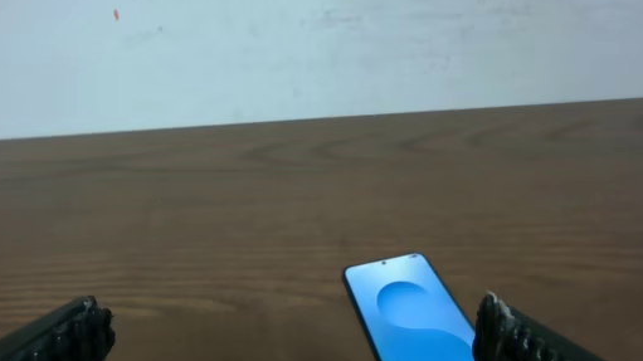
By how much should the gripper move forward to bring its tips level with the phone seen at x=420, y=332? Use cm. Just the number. 14.2
